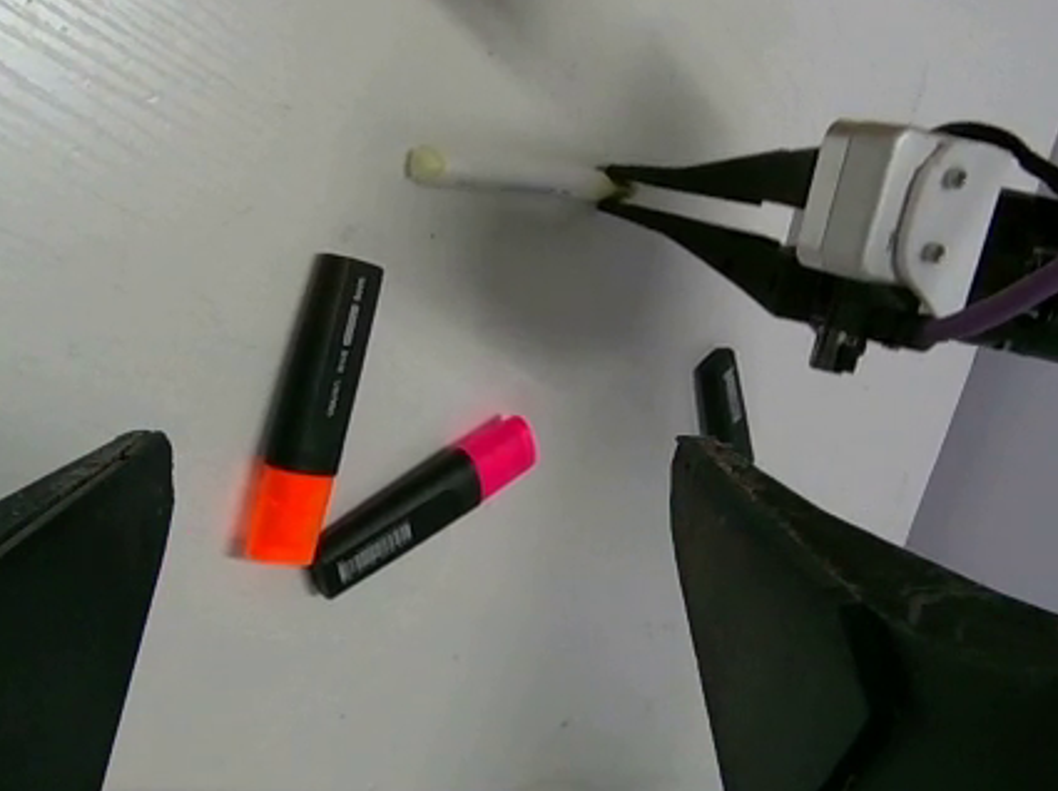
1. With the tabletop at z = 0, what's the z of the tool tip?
16.0 cm
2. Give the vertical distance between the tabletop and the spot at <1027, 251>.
16.5 cm
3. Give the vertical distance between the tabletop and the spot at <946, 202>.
16.7 cm
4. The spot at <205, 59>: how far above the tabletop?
0.0 cm
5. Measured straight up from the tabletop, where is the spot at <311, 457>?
1.5 cm
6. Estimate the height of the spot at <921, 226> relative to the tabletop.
16.4 cm
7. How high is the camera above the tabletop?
26.4 cm
